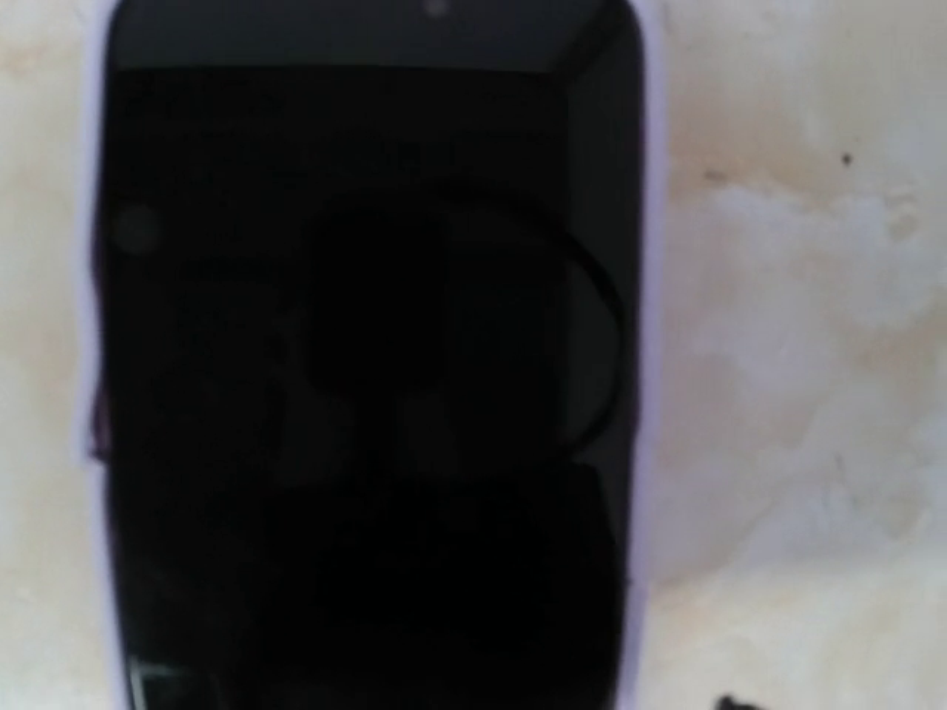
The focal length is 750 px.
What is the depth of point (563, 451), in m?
0.109
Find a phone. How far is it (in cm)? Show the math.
Pixel: (366, 259)
Opposite edges: (85, 355), (656, 355)
Size in pixels = 656 - 85 = 571 px
Real size ≈ 8.4 cm
Distance = focal length * real size / size in pixels = 750 * 8.4 / 571 = 11.0 cm
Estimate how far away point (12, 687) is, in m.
0.105
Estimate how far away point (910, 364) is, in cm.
12.0
